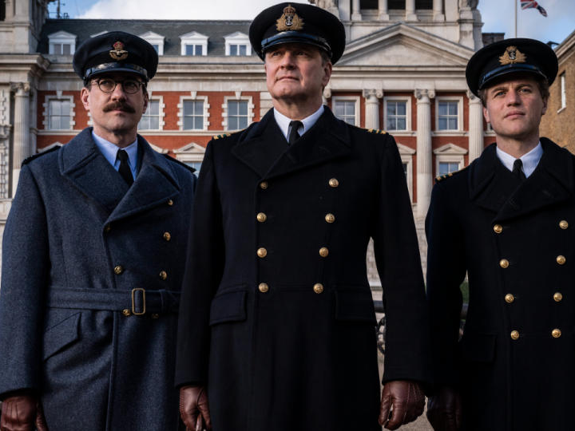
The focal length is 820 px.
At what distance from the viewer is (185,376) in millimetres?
3338

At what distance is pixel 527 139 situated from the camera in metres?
4.11

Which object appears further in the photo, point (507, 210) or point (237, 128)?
point (237, 128)

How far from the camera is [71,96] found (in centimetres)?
4475

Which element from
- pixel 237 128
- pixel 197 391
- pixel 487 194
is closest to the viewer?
pixel 197 391

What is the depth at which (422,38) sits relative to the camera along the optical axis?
4371 cm

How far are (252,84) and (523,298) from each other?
135ft

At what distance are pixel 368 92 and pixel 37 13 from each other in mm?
19794

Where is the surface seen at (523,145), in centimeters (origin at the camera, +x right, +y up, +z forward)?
(120, 36, 414)

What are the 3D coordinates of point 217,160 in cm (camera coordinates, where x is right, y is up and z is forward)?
(-31, 25, 369)

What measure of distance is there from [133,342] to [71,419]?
45 centimetres

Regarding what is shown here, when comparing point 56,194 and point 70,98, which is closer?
point 56,194

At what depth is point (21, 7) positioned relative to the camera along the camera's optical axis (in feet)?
149

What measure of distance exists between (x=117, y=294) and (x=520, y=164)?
2.09 metres

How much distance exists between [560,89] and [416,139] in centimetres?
1131

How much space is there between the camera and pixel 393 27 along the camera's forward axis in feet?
142

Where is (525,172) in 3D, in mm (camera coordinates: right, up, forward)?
(1207, 220, 4114)

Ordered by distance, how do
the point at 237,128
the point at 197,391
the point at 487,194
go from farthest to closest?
the point at 237,128, the point at 487,194, the point at 197,391

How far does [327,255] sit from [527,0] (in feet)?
106

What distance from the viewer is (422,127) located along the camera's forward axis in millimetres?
43862

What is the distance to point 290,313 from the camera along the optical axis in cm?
330

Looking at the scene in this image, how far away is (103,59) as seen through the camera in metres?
4.23

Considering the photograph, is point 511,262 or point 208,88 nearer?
point 511,262
